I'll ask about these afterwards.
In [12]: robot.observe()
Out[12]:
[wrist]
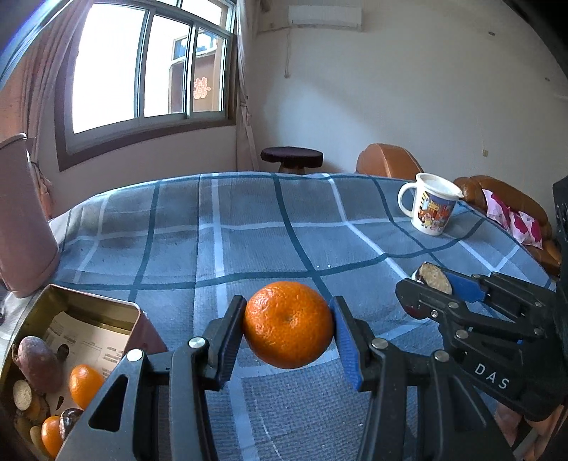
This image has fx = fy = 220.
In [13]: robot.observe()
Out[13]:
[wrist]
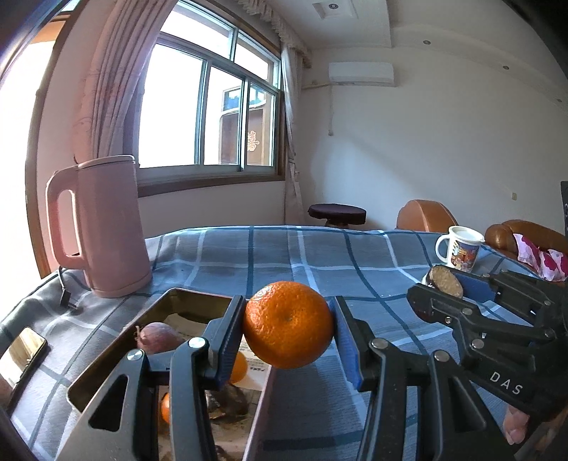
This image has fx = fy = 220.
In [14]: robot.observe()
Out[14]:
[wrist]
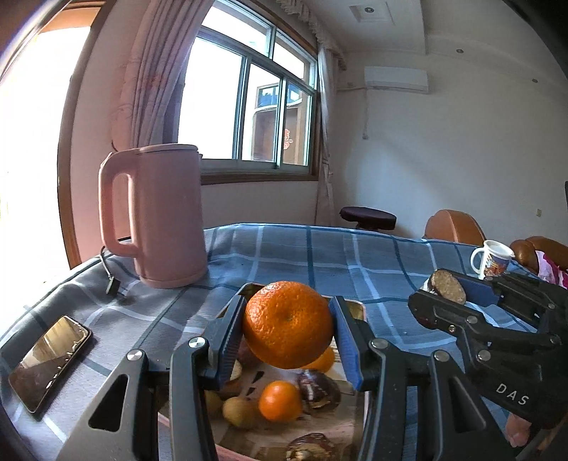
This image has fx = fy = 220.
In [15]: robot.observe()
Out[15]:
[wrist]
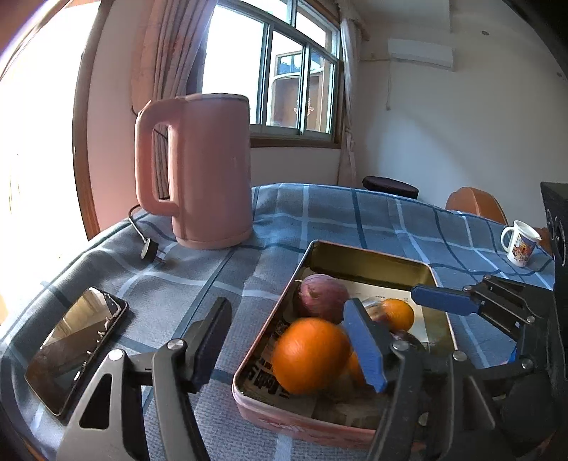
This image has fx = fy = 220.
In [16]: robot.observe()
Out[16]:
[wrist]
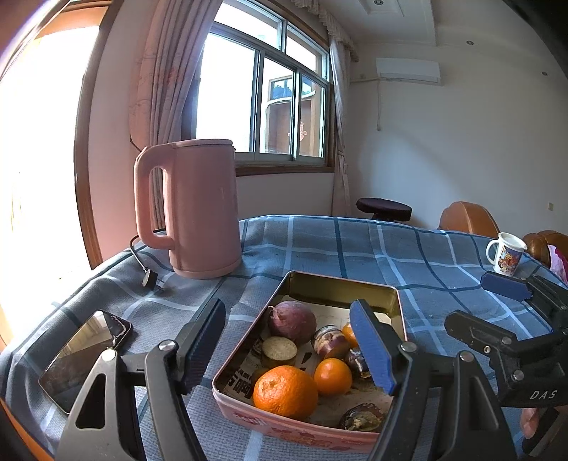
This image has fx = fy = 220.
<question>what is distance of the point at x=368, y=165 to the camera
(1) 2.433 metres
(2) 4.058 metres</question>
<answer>(1) 2.433 metres</answer>
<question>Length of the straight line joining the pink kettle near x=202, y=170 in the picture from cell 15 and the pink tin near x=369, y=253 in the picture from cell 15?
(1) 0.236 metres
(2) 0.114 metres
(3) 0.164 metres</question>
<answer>(1) 0.236 metres</answer>
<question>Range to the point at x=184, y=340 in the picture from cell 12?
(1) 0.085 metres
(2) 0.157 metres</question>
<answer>(2) 0.157 metres</answer>
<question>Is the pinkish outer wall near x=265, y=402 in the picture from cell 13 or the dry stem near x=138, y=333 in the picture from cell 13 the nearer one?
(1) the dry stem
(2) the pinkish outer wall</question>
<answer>(2) the pinkish outer wall</answer>
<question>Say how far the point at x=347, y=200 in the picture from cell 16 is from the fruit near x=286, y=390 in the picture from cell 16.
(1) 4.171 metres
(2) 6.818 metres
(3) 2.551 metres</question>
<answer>(3) 2.551 metres</answer>
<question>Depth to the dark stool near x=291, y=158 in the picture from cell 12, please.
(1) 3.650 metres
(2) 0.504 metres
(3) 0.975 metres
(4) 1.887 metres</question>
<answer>(4) 1.887 metres</answer>
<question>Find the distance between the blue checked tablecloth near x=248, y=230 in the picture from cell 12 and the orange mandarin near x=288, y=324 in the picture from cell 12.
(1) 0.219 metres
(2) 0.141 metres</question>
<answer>(1) 0.219 metres</answer>
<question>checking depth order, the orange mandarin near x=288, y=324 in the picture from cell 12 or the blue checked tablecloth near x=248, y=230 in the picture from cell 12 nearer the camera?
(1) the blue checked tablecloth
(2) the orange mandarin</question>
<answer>(2) the orange mandarin</answer>
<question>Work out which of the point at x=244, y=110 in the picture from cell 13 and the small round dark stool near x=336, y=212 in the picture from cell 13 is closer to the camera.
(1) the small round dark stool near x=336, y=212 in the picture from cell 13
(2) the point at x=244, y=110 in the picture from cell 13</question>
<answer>(2) the point at x=244, y=110 in the picture from cell 13</answer>
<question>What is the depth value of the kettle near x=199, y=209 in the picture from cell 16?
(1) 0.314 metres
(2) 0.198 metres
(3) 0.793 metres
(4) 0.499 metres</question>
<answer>(1) 0.314 metres</answer>
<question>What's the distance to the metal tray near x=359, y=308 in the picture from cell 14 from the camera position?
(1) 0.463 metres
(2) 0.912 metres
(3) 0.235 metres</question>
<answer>(3) 0.235 metres</answer>
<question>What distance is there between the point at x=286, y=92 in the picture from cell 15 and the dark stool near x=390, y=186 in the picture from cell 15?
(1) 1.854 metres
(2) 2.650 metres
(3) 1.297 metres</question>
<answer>(3) 1.297 metres</answer>
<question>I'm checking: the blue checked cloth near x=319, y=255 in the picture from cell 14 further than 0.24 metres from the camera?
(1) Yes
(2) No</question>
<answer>(1) Yes</answer>
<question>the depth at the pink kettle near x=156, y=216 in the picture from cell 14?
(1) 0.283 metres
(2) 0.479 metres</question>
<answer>(1) 0.283 metres</answer>
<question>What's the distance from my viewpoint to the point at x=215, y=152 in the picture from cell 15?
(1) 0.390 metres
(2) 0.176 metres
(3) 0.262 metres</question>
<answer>(3) 0.262 metres</answer>
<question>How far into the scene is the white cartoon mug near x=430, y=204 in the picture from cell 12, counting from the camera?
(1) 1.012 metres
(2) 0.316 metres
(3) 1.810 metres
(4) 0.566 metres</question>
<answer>(2) 0.316 metres</answer>
